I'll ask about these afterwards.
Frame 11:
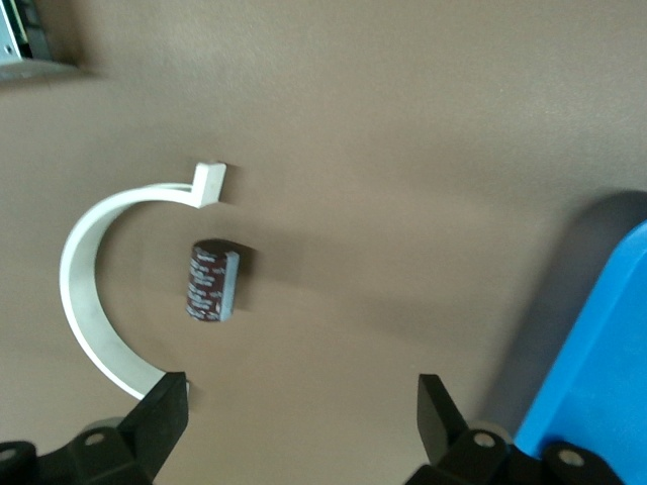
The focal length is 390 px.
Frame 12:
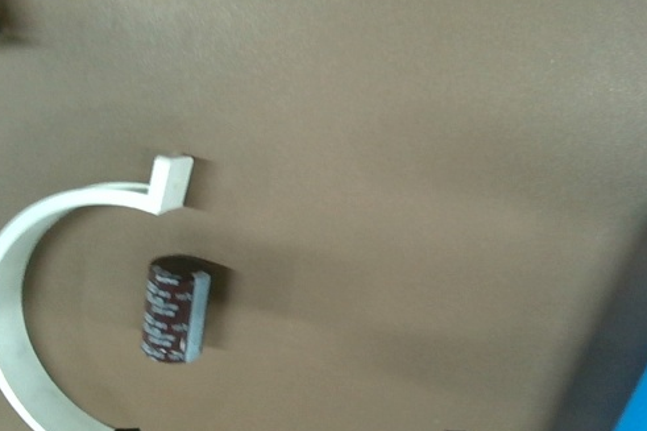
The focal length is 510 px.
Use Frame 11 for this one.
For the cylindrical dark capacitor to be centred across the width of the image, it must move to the right.
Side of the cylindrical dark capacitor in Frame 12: left.
